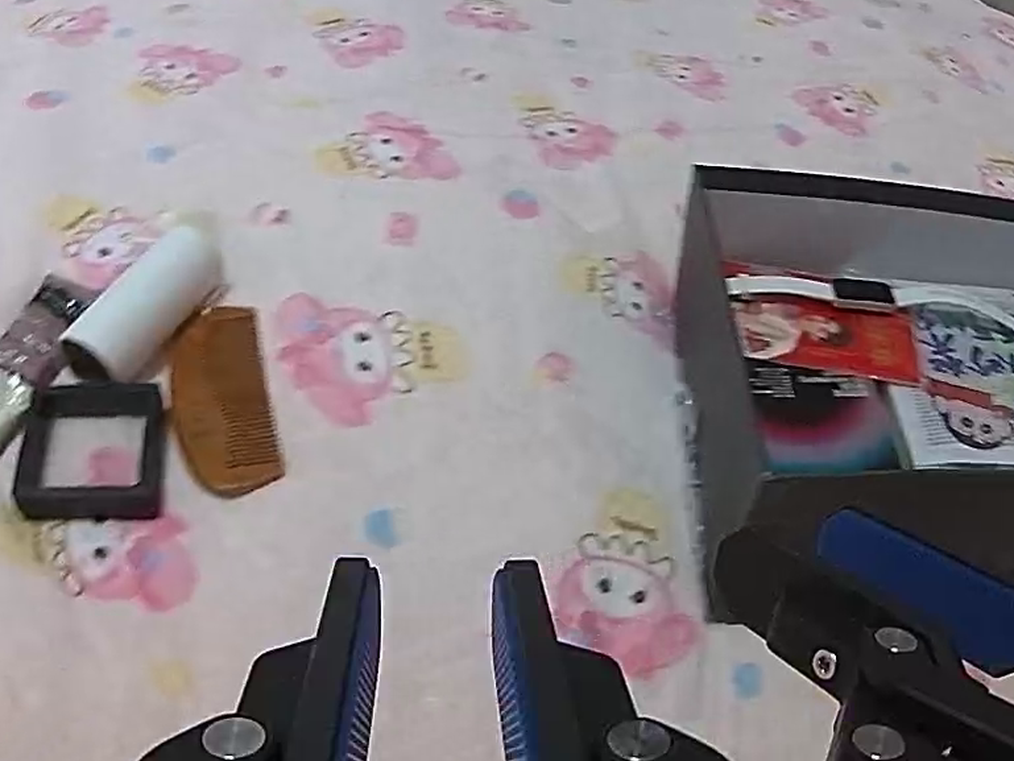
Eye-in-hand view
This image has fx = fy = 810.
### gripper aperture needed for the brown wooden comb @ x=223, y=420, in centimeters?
About 5 centimeters.

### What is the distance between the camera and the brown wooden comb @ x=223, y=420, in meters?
About 0.39 meters.

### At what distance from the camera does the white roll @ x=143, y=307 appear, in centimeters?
About 39 centimeters.

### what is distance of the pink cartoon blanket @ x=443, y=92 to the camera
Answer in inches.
About 24 inches.

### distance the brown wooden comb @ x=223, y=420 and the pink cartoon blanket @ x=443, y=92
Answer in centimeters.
About 36 centimeters.

